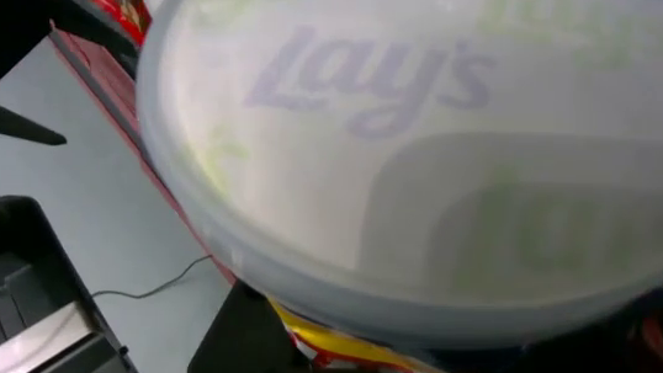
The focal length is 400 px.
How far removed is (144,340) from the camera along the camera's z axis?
4.044 ft

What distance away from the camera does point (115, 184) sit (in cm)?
136.4

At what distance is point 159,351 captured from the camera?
121.8 centimetres

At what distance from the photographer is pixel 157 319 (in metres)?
1.257

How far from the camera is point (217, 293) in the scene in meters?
1.271

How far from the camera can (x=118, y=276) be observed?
1.289 meters

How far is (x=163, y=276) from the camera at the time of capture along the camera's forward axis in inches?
51.32

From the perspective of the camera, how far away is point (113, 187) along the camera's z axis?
4.457 feet

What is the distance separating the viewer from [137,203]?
134.8 centimetres
